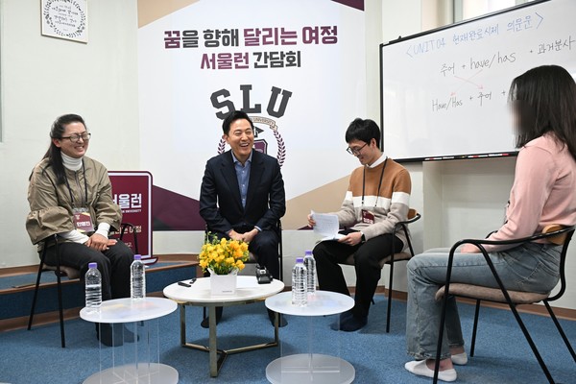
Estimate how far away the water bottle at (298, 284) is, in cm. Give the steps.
Endpoints: (299, 257), (299, 305)
Real size ≈ 21.0 cm
Size in pixels = 305 - 257 = 48 px
Focal length ≈ 480 px
Distance from the camera = focal length · real size / size in pixels = 480 · 21.0 / 48 = 210.0 cm
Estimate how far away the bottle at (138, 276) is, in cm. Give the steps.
Endpoints: (137, 254), (137, 298)
Real size ≈ 20.5 cm
Size in pixels = 298 - 254 = 44 px
Distance from the camera = focal length · real size / size in pixels = 480 · 20.5 / 44 = 223.6 cm
